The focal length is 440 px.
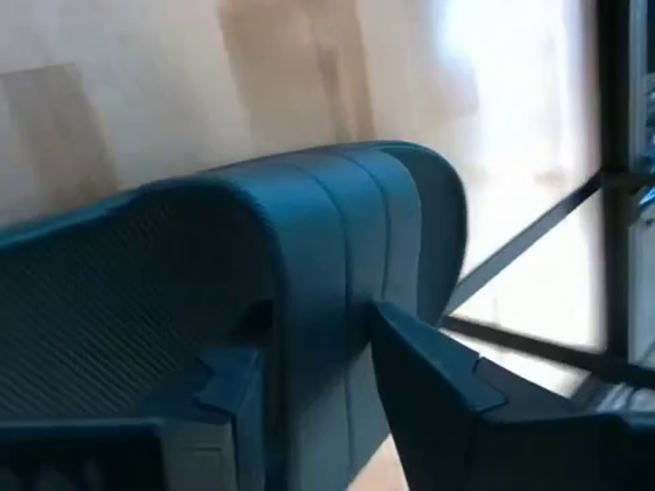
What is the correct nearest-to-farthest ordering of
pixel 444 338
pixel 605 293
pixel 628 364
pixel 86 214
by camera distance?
pixel 444 338 → pixel 86 214 → pixel 628 364 → pixel 605 293

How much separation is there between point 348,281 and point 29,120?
0.088m

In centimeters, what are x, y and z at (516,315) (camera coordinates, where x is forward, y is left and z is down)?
(29.6, -12.1, 4.6)

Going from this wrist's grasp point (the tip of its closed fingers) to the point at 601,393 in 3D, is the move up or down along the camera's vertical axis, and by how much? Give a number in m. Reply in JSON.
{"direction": "down", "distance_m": 0.093}

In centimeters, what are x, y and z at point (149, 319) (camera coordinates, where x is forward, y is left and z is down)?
(12.0, 5.0, 2.1)

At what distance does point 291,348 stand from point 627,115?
0.363 meters

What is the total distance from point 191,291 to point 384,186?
61 mm

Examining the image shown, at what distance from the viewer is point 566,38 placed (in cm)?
29.6

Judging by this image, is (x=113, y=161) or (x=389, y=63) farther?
(x=389, y=63)

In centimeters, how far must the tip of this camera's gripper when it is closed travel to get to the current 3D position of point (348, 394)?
1.9

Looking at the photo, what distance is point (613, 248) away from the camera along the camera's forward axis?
1.253 ft

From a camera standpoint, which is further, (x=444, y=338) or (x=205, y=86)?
(x=205, y=86)

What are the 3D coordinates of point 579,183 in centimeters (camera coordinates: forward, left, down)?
(33.8, -18.4, -4.5)

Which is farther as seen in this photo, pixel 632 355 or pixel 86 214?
pixel 632 355

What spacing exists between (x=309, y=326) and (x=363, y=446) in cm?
4.8

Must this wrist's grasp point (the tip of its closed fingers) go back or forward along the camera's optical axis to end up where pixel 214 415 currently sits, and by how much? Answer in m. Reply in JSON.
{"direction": "back", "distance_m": 0.053}

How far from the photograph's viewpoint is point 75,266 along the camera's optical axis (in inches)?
4.22

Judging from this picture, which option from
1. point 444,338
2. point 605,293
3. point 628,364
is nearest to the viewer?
point 444,338

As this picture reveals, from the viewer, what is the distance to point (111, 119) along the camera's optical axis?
117mm

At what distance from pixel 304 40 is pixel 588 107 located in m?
0.264

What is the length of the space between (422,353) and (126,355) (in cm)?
8.3

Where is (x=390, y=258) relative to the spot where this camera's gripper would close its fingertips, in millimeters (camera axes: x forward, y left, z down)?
(10, -15, -15)

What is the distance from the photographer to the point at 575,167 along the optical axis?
0.331m

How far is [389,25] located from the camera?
186mm

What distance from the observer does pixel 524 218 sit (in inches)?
11.37

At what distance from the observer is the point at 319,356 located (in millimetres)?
100

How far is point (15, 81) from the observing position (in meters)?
0.101
